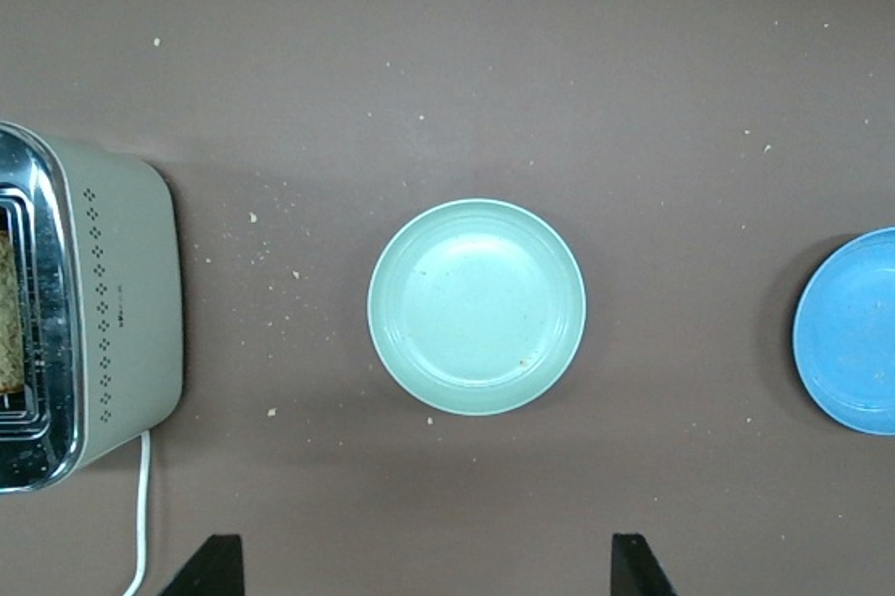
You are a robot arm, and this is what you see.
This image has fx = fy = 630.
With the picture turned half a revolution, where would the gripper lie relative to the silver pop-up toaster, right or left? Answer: left
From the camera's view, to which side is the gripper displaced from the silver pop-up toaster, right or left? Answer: right
